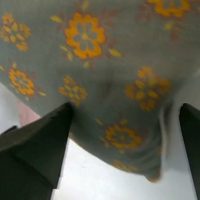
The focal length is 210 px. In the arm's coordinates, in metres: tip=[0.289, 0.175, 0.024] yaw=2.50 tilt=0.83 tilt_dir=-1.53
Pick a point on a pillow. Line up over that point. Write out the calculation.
Pillow: pixel (88, 37)
Spot straight below the gripper: (125, 108)
Offset right in the image ≈ 0.001 m
Offset up in the image ≈ 0.052 m
Image right, in the arm's axes = (cos(yaw), sin(yaw)) = (cos(2.50), sin(2.50)) = (-0.801, 0.598)
Image up, in the arm's axes = (-sin(yaw), cos(yaw)) = (-0.598, -0.801)
Move = offset right * image right + offset up * image up = 0.001 * (-0.801, 0.598) + 0.052 * (-0.598, -0.801) = (-0.032, -0.041) m
Goal = tip + move = (0.289, 0.175) + (-0.032, -0.041) = (0.257, 0.134) m
Distance to move = sqrt((-0.032)^2 + (-0.041)^2) = 0.052 m
Already lined up (within 0.02 m)? 0.052 >= 0.02, so no
